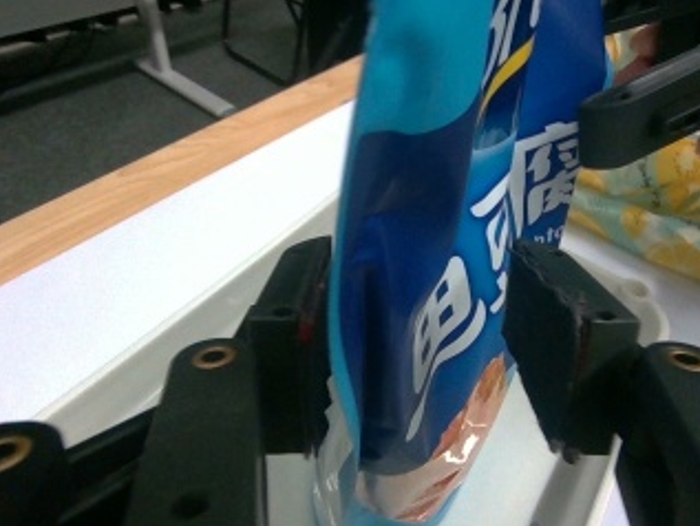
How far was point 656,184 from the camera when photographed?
33.5cm

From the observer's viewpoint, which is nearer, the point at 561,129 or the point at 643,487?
the point at 643,487

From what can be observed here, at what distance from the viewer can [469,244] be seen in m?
0.104

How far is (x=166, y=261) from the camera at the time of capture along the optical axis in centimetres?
31.7

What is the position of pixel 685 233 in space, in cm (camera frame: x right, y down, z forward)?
(23.1, -2.1, 31.5)

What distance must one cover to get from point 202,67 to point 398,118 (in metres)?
2.005

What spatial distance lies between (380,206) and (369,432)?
65 millimetres

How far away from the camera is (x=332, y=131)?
1.433 ft

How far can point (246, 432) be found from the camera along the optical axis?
0.190 feet

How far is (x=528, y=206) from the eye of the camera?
163mm

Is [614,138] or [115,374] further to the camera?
[115,374]

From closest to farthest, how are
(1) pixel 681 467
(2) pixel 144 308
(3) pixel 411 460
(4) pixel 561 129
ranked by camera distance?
(1) pixel 681 467
(3) pixel 411 460
(4) pixel 561 129
(2) pixel 144 308

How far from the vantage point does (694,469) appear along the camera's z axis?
51 millimetres

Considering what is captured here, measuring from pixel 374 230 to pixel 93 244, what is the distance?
0.303 m

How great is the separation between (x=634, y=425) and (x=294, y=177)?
34.0 cm

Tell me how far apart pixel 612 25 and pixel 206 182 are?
0.958 ft

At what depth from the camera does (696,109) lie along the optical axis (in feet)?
0.429

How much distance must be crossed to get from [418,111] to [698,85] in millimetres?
106

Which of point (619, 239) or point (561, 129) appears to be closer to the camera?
point (561, 129)

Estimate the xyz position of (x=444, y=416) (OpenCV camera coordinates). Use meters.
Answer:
(0.027, 0.043, 0.134)

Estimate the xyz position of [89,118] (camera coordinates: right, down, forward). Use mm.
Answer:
(-827, -461, 1567)

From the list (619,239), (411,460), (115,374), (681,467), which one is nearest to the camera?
(681,467)

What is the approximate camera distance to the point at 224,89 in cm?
174.2
